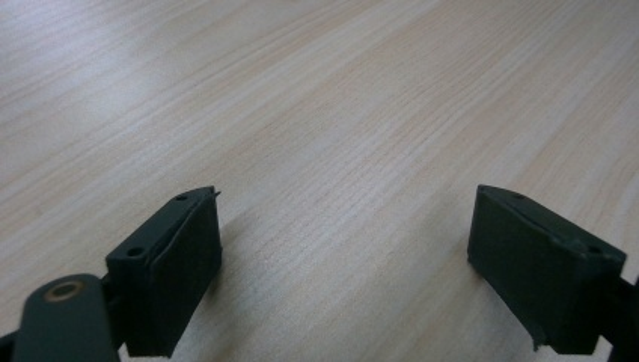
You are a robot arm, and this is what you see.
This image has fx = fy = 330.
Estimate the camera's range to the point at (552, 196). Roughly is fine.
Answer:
Approximately 12 centimeters.
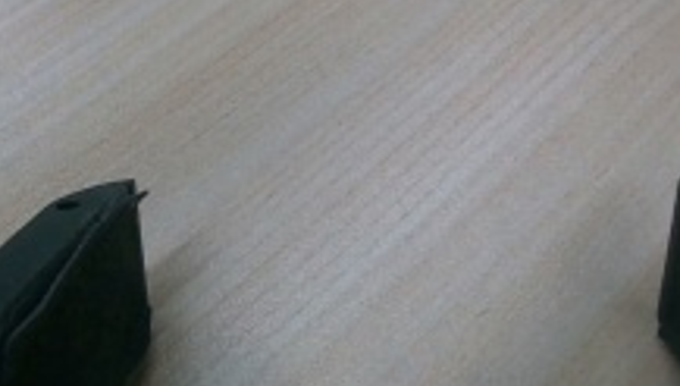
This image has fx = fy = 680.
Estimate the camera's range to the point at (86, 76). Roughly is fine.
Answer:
Approximately 13 centimeters.
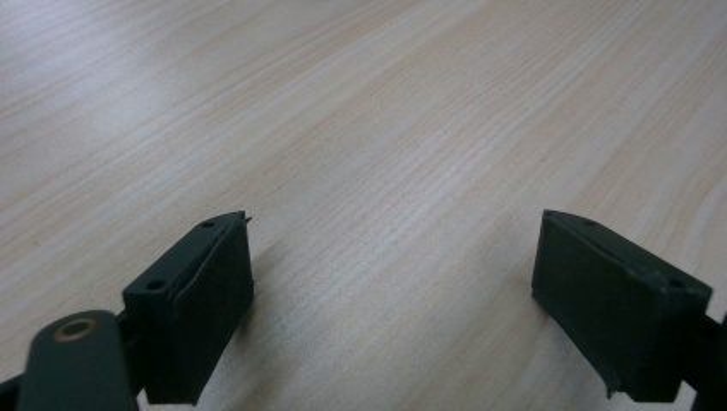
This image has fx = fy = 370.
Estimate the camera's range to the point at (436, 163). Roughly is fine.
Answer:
Approximately 13 centimeters.
